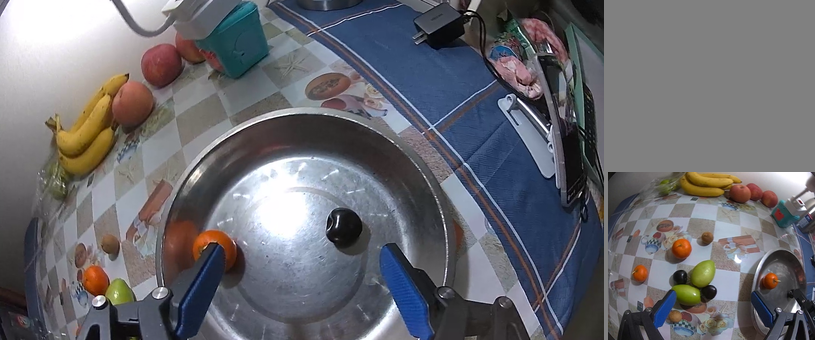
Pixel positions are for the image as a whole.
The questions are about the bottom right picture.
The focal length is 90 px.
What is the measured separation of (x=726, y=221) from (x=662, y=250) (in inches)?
6.88

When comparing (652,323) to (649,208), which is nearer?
(652,323)

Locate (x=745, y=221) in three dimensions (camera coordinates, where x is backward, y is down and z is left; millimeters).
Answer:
(-228, -101, -96)

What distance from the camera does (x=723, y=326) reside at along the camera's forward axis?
13.8 cm

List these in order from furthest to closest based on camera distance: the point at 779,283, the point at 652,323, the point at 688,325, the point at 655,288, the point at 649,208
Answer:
1. the point at 649,208
2. the point at 779,283
3. the point at 655,288
4. the point at 688,325
5. the point at 652,323

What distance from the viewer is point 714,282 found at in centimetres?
16.9

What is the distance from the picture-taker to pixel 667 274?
0.548 feet

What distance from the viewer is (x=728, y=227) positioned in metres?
0.21

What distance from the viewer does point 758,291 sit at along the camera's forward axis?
94mm

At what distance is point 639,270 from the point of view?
138 mm

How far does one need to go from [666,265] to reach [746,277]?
0.565 ft

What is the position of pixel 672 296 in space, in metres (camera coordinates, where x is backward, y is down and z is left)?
(-0.091, 0.047, 0.046)

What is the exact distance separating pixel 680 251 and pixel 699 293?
0.08 m

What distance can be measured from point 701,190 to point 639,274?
0.951 feet

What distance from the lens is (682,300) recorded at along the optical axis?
0.13 metres

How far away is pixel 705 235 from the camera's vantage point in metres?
0.18
